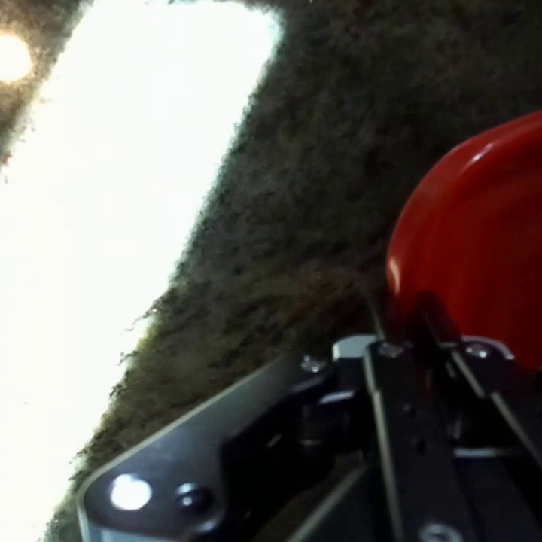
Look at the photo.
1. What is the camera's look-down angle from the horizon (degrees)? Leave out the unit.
75
